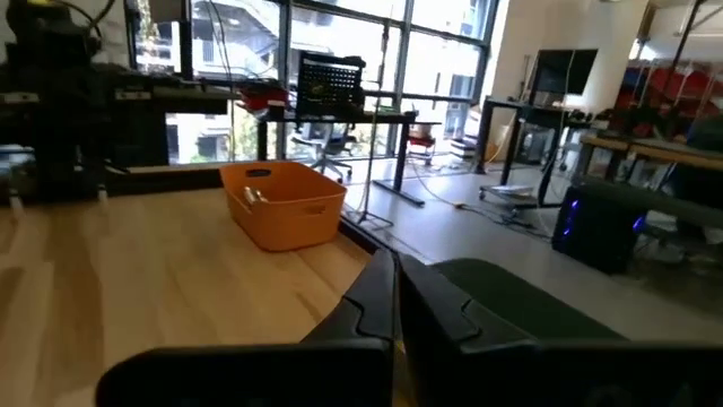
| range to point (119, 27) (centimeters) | 261 |
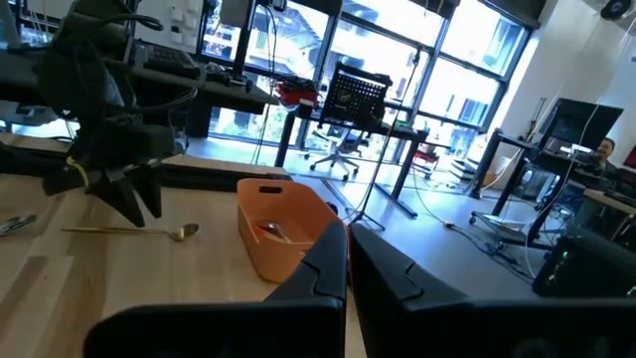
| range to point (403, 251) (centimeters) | 250 |
